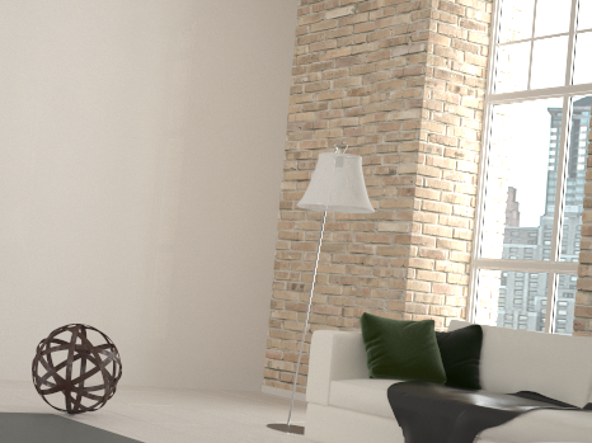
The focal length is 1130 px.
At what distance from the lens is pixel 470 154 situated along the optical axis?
29.9 feet

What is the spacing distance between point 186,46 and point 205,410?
314 centimetres

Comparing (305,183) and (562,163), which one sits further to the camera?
(305,183)

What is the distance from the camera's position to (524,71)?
9018 millimetres

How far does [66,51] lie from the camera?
8.57 metres

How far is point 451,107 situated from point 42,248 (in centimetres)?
329

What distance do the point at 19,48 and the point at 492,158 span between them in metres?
3.72

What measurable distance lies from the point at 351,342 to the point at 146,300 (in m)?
3.22

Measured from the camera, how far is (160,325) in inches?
360

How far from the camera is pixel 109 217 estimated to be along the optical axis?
8826 mm

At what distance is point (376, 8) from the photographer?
9.29m

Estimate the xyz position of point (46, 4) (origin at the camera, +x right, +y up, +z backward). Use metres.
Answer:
(-1.88, 1.66, -8.46)

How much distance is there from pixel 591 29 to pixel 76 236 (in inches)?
158

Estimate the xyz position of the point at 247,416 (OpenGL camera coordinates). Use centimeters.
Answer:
(-33, -132, -768)

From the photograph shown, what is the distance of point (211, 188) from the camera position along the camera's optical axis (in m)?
9.46

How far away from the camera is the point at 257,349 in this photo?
9785 mm

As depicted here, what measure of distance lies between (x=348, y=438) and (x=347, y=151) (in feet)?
12.5

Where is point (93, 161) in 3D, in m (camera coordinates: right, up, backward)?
(-1.57, 0.47, -8.73)

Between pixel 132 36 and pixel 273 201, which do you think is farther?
pixel 273 201

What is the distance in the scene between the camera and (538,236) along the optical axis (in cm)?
874

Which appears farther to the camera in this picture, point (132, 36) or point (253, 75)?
point (253, 75)
